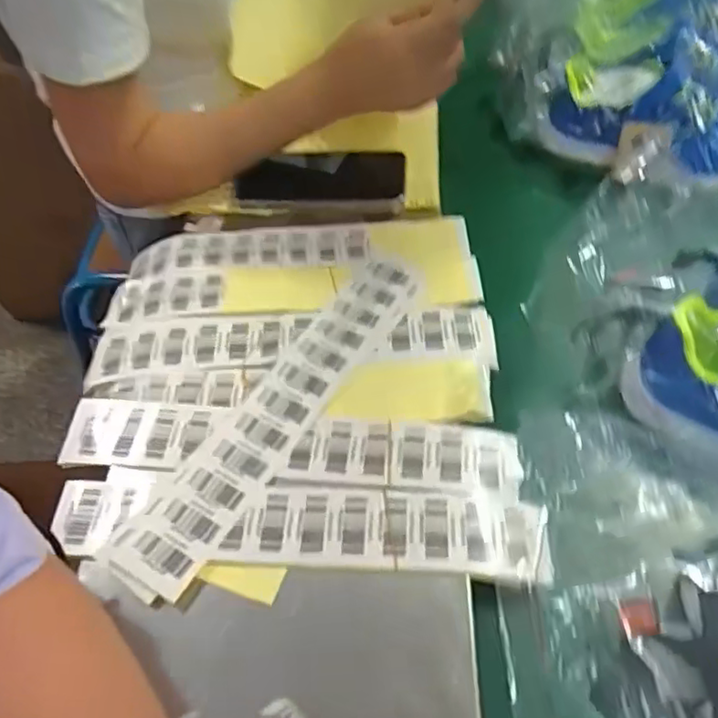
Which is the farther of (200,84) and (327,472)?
(200,84)

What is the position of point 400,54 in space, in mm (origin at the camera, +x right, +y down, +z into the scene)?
(35, -260, 534)

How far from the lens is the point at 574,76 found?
0.59 meters

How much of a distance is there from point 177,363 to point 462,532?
24.7 centimetres

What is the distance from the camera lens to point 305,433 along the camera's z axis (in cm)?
43.5

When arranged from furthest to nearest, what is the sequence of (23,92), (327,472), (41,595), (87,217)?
(87,217) → (23,92) → (327,472) → (41,595)

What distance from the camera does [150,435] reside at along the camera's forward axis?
443mm

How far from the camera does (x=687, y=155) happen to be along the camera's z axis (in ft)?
1.88

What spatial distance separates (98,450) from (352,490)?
0.18 metres

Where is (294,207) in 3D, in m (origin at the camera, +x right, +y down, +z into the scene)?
(-0.059, -0.137, 0.570)

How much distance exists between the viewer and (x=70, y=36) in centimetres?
43.9

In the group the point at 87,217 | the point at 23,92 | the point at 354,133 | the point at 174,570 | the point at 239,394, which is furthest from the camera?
the point at 87,217

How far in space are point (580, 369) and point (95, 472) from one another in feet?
1.25

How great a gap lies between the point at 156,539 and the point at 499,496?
0.722ft

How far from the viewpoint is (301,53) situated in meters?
0.73

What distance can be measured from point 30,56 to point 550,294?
0.45 m

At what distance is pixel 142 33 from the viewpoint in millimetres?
496

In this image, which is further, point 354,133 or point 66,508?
point 354,133

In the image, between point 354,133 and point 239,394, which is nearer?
point 239,394

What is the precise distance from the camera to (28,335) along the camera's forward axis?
1.41 m

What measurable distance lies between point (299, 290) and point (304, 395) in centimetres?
11.0

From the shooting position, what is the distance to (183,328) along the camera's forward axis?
50.0 cm

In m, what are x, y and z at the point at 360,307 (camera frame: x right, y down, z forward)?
(0.001, -0.041, 0.501)
